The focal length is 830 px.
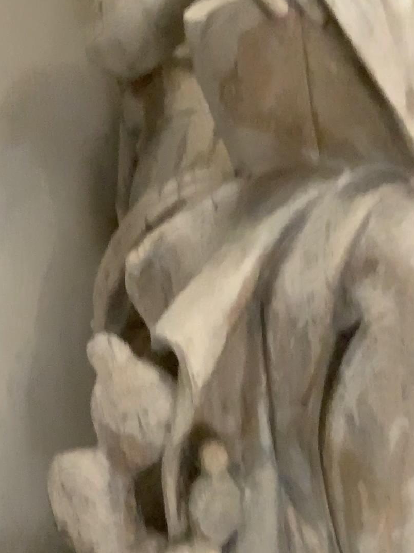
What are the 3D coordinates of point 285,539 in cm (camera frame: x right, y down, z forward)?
(15, 50, 155)

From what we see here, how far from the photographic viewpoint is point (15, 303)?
224cm

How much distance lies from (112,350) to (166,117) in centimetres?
95

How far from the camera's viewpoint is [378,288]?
4.57 ft

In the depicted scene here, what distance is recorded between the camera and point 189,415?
143 cm

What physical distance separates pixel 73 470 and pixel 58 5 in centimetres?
209

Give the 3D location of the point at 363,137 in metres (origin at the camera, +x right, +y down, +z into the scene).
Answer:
(0.29, -0.26, 1.56)

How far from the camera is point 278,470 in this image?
153cm

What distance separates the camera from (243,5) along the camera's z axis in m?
1.53

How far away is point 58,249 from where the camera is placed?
2.49 meters

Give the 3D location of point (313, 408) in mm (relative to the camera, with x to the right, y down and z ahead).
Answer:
(192, 238, 1492)

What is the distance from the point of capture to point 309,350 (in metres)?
1.44

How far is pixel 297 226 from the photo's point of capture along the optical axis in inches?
59.8

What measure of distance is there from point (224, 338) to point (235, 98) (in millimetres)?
510

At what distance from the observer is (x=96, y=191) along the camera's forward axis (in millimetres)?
2743
